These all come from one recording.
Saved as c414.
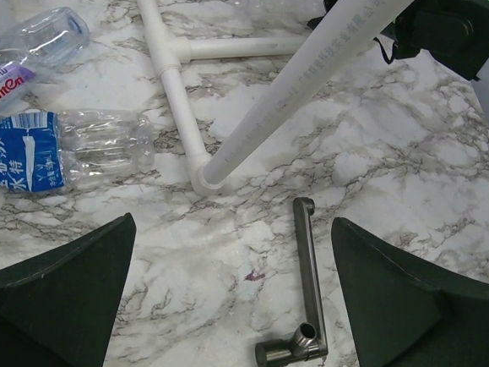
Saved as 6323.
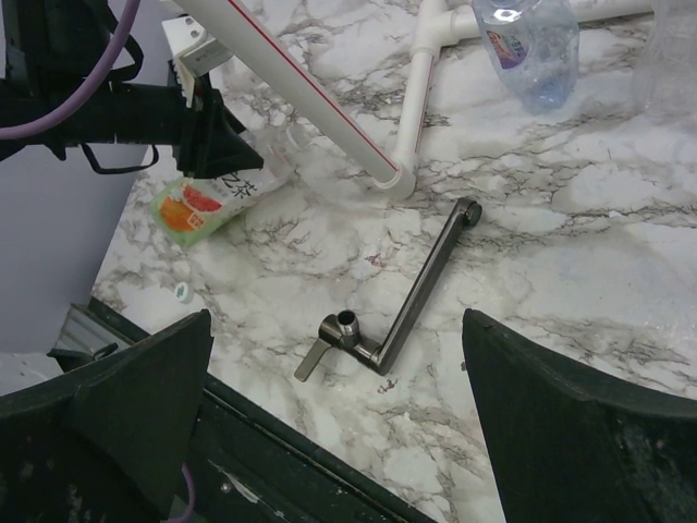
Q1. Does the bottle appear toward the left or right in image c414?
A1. left

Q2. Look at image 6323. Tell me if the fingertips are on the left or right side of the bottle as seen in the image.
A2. left

